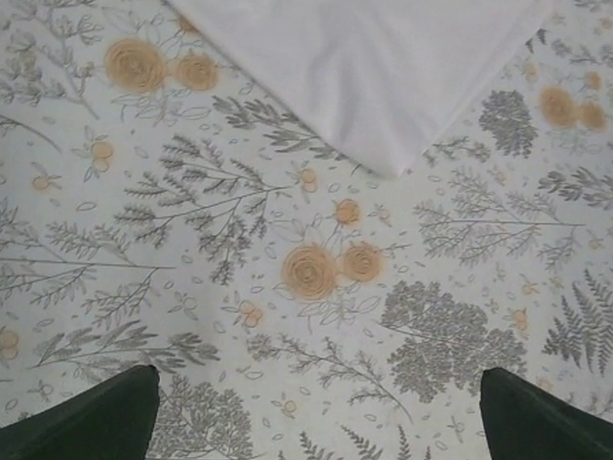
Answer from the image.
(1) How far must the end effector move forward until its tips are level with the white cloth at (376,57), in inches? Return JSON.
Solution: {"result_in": 12.7}
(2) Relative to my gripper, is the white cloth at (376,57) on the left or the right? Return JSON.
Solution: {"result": "right"}
